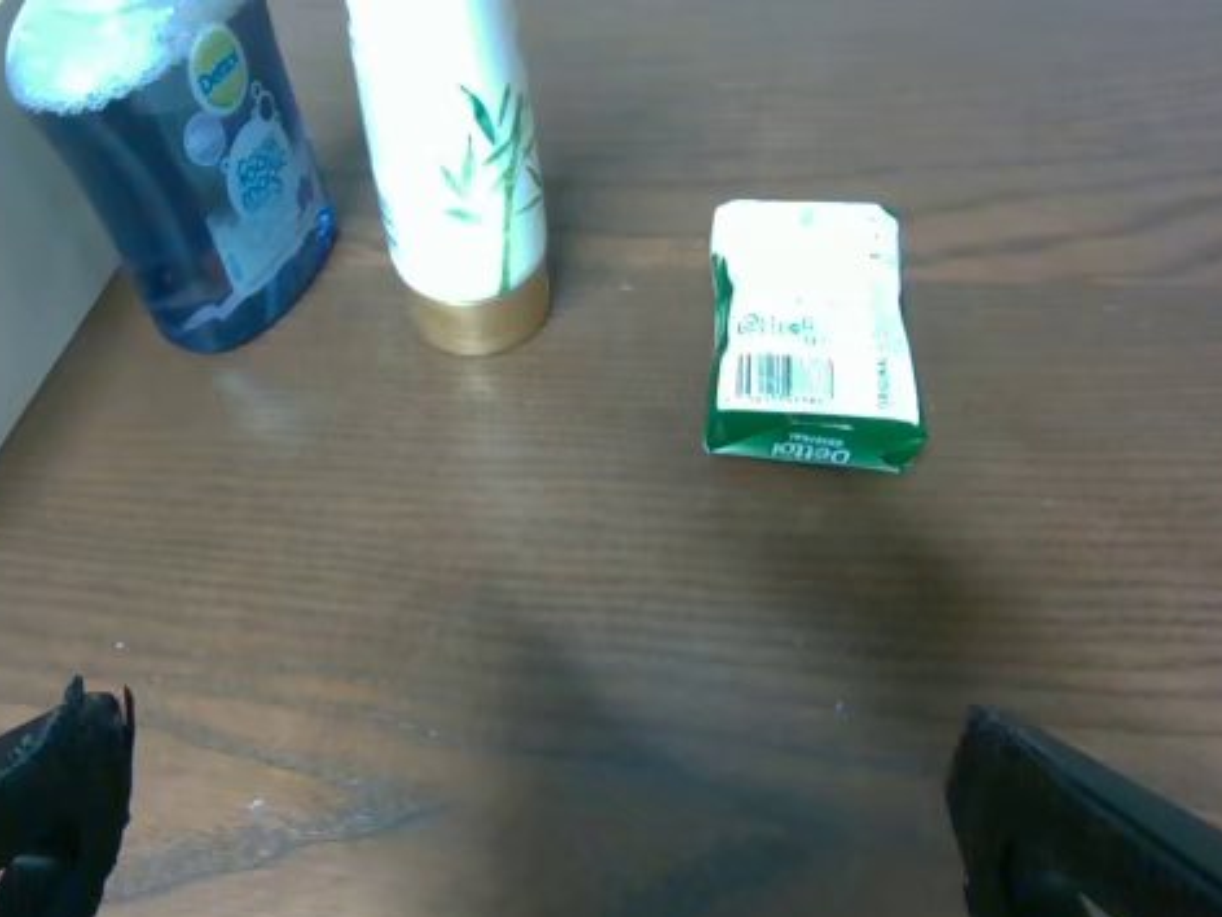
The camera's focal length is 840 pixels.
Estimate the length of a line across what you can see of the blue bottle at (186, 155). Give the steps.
True span ≈ 6.9 cm
Opposite edges: (86, 188), (300, 119)
Span in the image = √((300 − 86)² + (188 − 119)²) = 225 px
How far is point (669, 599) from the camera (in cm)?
21.9
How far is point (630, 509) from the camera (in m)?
0.236
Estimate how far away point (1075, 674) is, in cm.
20.0
